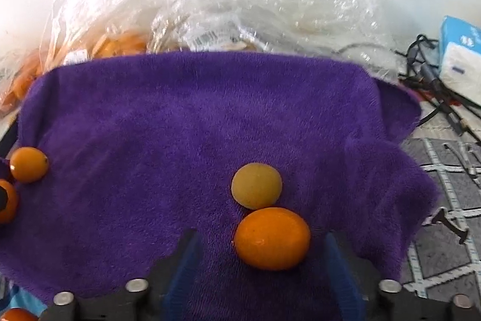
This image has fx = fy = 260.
Prompt: From the camera's view, a person staring at the small yellowish fruit at x=257, y=185 hears 'look at the tissue pack'. Which way do they turn, right or left?
A: right
B: left
Response: A

Prompt: Which vertical rule-of-thirds line is the tissue pack farther from: right or left?
A: left
B: right
Response: A

Prompt: If the small orange fruit at x=272, y=239 were picked up and set down right beside the tissue pack, would it have moved mostly toward the camera or away from the camera?
A: toward the camera
B: away from the camera
Response: B

